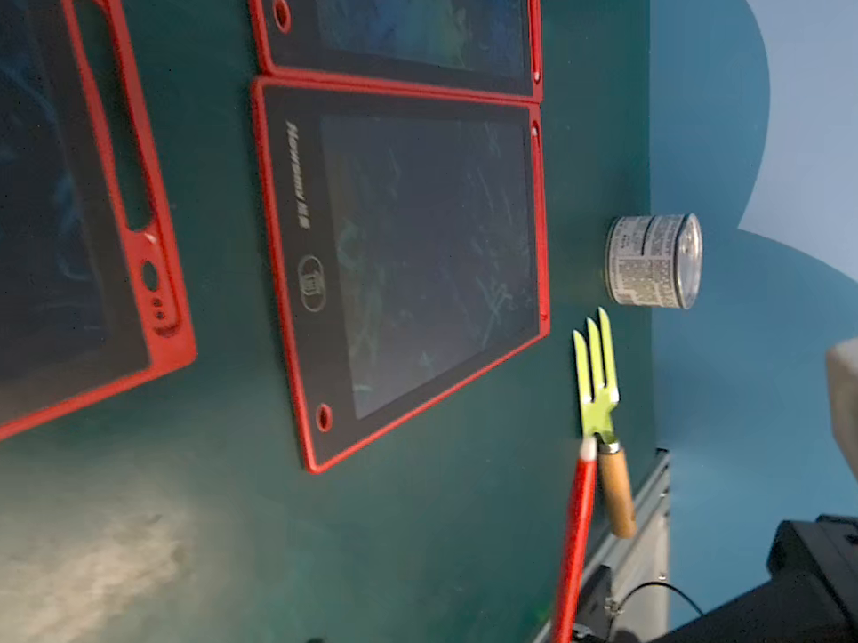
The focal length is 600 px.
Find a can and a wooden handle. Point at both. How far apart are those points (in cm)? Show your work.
Can: pixel (652, 243), depth ≈ 47.2 cm
Wooden handle: pixel (628, 513), depth ≈ 51.9 cm
Gap across the image ≈ 21.5 cm
Depth gap = 51.9 - 47.2 = 4.7 cm
Total distance = sqrt(gap across the image^2 + depth gap^2) = sqrt(21.5^2 + 4.7^2) = 22.0 cm
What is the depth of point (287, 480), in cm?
23.4
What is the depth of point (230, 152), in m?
0.20
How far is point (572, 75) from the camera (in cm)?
42.5
